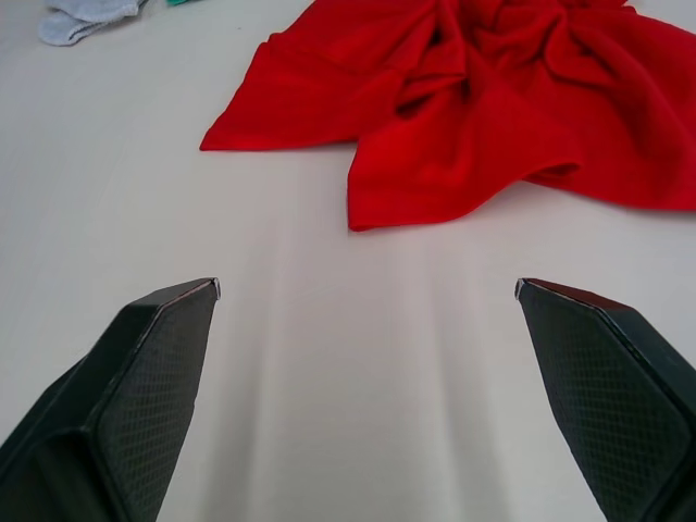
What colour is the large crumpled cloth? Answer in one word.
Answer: Red
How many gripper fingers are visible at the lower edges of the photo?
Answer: There are two gripper fingers visible.
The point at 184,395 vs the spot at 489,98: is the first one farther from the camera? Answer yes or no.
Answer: No
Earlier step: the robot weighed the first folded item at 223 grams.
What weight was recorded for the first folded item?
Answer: The first folded item weighed 223 grams.
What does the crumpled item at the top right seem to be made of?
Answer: It seems to be made of soft fabric.
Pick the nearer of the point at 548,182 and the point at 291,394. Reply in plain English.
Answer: Looks like the point at 291,394.
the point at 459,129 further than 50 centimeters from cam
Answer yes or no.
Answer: No
